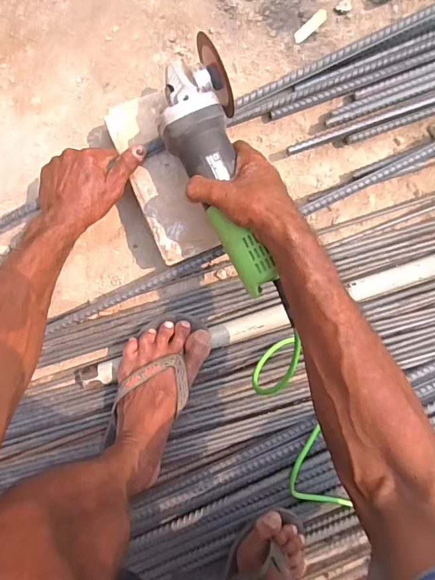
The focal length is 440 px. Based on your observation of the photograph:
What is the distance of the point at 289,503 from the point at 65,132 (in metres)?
0.630

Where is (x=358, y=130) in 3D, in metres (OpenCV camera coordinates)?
(0.198, -0.224, 0.599)

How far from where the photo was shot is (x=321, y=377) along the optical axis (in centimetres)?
37.3

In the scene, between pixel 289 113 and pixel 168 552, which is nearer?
pixel 289 113

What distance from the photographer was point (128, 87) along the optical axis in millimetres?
602

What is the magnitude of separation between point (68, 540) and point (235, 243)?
0.297m

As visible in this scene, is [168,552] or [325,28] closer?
[325,28]

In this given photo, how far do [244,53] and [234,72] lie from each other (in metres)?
0.031

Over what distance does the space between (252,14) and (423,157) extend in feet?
1.023

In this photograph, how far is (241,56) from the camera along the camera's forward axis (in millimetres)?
608

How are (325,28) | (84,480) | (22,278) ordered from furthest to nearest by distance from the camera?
(325,28) > (22,278) > (84,480)

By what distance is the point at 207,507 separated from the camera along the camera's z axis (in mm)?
635

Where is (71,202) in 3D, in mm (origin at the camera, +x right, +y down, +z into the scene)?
(-163, -99, 483)

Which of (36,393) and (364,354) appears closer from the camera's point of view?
(364,354)

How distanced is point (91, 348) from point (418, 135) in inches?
22.47

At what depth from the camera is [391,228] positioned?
0.643 metres

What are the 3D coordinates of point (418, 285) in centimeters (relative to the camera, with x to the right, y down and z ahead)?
(28.9, -0.7, 63.0)

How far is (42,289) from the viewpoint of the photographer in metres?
0.422

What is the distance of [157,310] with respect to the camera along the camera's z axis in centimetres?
63.5

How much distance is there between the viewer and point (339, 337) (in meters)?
0.362

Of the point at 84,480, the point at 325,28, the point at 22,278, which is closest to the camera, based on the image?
the point at 84,480

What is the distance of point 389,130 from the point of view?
61.4 centimetres

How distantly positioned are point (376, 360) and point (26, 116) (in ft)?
1.832
